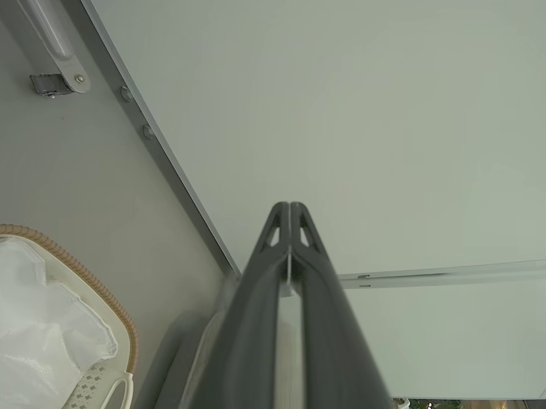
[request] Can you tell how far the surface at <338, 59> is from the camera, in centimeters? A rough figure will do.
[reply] 49 cm
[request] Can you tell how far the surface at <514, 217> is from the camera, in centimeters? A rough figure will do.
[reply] 63 cm
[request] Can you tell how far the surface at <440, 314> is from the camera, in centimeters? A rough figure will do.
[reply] 90 cm
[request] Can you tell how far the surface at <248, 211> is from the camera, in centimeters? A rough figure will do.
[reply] 76 cm
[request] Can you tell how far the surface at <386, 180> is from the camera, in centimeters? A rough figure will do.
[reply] 63 cm
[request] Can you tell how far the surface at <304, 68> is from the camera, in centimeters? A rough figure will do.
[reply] 51 cm
